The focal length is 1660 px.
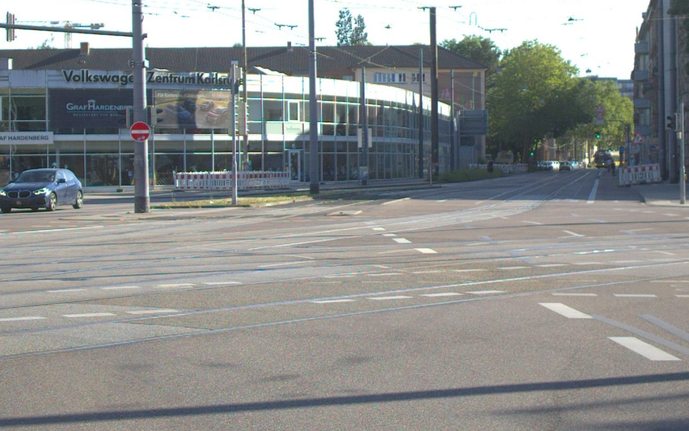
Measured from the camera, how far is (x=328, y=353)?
13.5 metres

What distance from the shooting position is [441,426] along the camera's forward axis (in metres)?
10.1

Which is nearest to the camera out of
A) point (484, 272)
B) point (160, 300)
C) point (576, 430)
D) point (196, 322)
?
point (576, 430)

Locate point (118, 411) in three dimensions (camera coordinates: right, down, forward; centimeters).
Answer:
(-141, 121, 1034)

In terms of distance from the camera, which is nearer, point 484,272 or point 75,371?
point 75,371

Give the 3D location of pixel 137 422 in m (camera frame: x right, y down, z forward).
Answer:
(-1.26, 1.25, 10.11)

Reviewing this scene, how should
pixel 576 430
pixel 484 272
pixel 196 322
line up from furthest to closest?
pixel 484 272, pixel 196 322, pixel 576 430

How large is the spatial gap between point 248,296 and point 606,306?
13.3ft

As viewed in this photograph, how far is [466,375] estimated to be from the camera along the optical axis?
1237cm

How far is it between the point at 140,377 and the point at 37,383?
0.75 meters

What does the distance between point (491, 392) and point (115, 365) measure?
2940 millimetres

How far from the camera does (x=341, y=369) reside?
12.6m

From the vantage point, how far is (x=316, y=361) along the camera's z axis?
42.4 ft

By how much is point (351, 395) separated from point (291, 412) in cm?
89

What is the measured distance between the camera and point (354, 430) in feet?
32.6

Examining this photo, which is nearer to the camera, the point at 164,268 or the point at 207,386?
the point at 207,386

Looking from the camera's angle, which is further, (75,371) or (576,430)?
(75,371)

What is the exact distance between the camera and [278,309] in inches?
667

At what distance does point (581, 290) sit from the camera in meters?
19.4

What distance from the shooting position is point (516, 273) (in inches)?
877

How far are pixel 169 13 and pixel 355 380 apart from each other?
3869 cm

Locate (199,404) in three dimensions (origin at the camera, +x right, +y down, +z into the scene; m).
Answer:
(-0.94, 1.21, 10.73)

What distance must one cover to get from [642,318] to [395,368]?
4.45 meters
